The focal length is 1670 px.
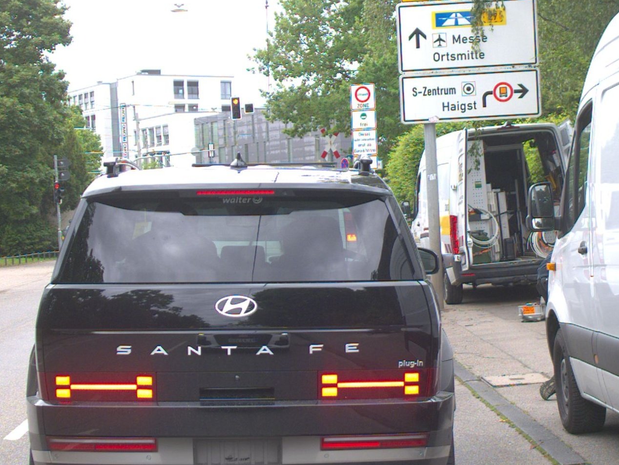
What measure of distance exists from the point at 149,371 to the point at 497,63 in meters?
17.8

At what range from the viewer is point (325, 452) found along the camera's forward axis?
6675mm

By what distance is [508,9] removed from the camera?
2392 cm

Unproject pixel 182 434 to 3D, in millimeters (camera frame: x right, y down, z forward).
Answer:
(-500, 788, 6554)

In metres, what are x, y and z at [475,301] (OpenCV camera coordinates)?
(2.51, 1.04, 25.31)

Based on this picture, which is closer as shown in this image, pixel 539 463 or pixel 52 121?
pixel 539 463

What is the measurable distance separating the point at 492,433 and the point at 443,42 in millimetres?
13247

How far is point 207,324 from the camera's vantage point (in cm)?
670

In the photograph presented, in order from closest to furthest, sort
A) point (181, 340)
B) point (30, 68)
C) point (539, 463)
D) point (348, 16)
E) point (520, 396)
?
point (181, 340)
point (539, 463)
point (520, 396)
point (30, 68)
point (348, 16)

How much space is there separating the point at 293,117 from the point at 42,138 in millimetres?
10643

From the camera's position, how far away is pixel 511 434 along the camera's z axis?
11451 millimetres

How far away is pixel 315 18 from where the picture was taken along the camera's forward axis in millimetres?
63584

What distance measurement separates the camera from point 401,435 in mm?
6745

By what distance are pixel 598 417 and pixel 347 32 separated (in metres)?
55.5

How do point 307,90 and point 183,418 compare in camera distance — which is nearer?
point 183,418

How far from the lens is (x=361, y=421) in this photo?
6.64 metres

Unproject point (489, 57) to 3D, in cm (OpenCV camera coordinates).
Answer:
(258, -249, 2398)

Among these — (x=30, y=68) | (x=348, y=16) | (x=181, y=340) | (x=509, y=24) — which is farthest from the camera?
(x=348, y=16)

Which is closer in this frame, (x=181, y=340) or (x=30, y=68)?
(x=181, y=340)

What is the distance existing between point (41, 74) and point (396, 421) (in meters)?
53.9

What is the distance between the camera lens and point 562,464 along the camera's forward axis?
32.7 feet

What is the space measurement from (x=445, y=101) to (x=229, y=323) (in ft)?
58.3

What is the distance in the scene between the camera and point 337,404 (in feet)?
22.0
